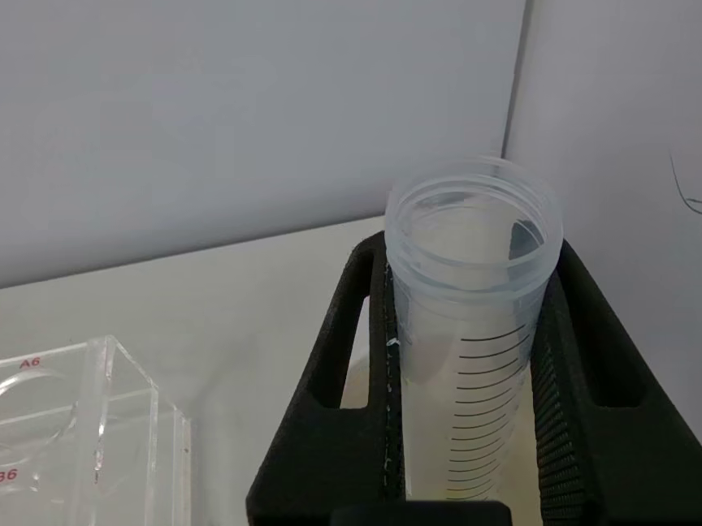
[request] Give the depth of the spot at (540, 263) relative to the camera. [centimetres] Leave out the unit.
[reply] 9.8
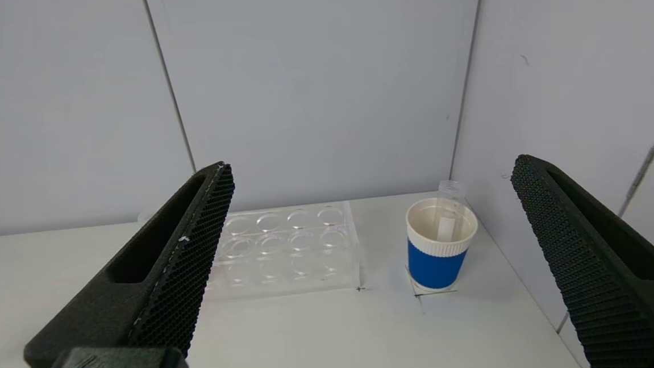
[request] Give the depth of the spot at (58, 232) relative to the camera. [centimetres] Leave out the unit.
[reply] 55.7
